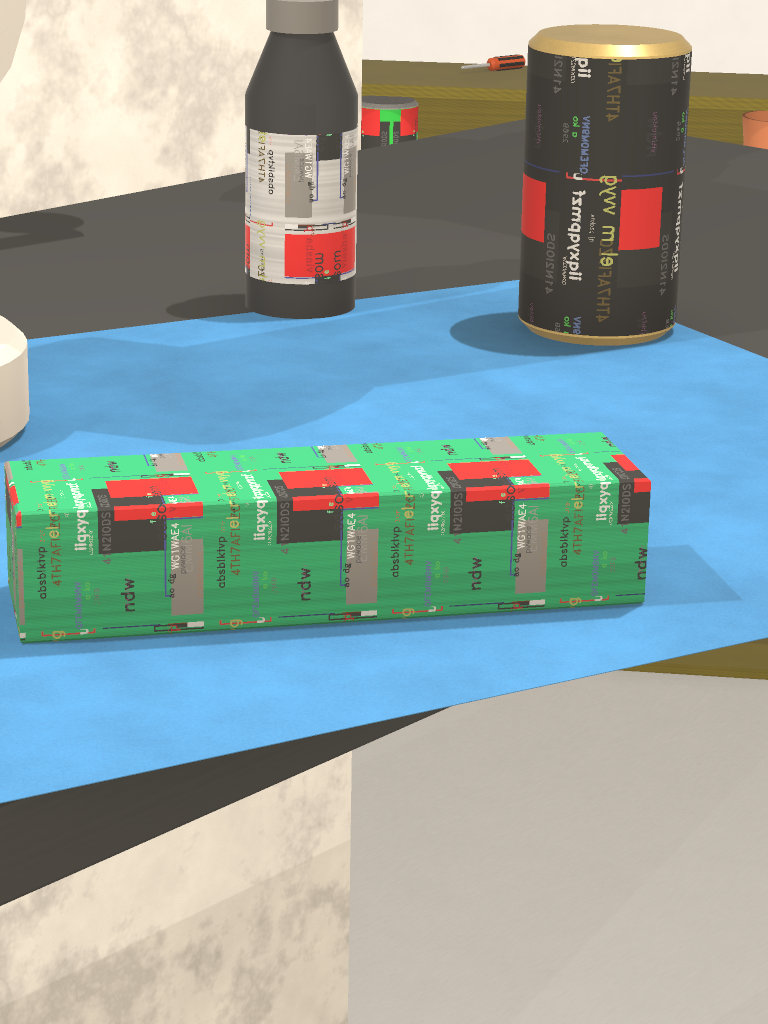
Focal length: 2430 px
the can grip opening	65mm
far object the bottle vs the box	the bottle
